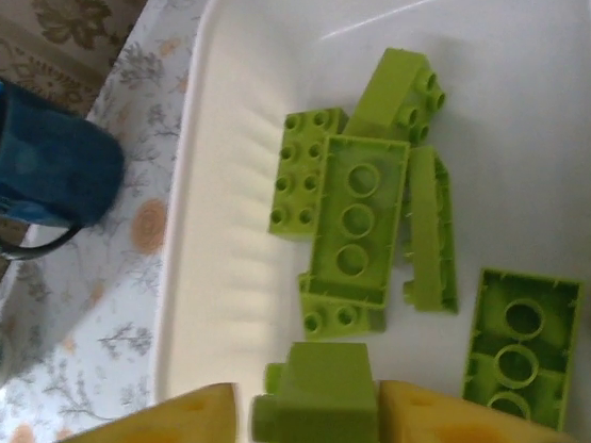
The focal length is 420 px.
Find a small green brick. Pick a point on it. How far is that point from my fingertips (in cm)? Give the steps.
Where the fingertips would meet: at (307, 401), depth ≈ 9.3 cm
Small green brick: at (295, 195), depth ≈ 20.0 cm
Forward = object depth - fingertip depth = 20.0 - 9.3 = 10.7 cm
Right of the fingertips ≈ -0.4 cm
Down from the fingertips ≈ -5.9 cm
Distance = sqrt(forward^2 + right^2 + down^2) = sqrt(10.7^2 + (-0.4)^2 + (-5.9)^2) = 12.2 cm
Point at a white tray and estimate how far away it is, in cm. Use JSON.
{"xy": [523, 140], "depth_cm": 17.0}
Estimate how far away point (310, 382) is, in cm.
9.1
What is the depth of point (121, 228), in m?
0.302
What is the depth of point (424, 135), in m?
0.189
